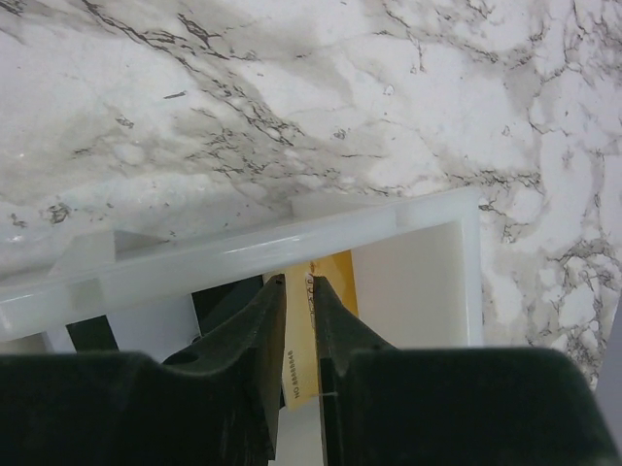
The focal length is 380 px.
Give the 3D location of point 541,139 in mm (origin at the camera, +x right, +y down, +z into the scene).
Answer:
(169, -71, 279)

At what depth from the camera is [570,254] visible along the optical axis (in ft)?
1.041

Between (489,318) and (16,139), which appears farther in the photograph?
(489,318)

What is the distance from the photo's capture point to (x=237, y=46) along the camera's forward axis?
168 mm

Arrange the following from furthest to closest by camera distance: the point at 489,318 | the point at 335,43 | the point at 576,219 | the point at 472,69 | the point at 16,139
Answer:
the point at 576,219, the point at 489,318, the point at 472,69, the point at 335,43, the point at 16,139

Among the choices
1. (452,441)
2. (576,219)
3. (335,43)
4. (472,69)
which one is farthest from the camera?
(576,219)

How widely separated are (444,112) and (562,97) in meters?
0.125

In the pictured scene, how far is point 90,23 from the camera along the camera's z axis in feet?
0.464

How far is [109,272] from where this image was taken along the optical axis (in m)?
0.100

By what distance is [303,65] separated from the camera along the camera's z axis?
0.603 feet

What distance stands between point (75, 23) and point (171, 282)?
109 mm

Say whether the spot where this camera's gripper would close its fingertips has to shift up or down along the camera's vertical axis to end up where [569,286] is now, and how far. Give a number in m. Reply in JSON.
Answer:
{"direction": "down", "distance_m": 0.024}

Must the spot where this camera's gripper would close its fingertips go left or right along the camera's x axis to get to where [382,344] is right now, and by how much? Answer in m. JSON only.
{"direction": "right", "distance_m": 0.021}

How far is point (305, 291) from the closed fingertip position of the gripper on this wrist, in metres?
0.028

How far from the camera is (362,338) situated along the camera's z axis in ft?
0.284

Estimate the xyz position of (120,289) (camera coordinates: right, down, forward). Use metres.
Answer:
(-0.052, 0.015, 0.102)

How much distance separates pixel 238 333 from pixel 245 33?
0.139 m

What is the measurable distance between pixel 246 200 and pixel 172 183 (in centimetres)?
3.4

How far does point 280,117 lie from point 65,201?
0.320 feet

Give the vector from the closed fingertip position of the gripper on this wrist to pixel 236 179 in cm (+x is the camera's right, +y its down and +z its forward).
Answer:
(-3.0, -4.5, 2.6)

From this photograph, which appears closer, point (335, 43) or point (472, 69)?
point (335, 43)

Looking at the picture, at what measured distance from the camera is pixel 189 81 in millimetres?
160

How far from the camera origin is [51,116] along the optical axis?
0.139 m

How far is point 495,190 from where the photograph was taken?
261 mm

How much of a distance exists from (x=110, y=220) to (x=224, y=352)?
10.2 cm

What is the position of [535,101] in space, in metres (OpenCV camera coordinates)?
(0.158, -0.096, 0.270)
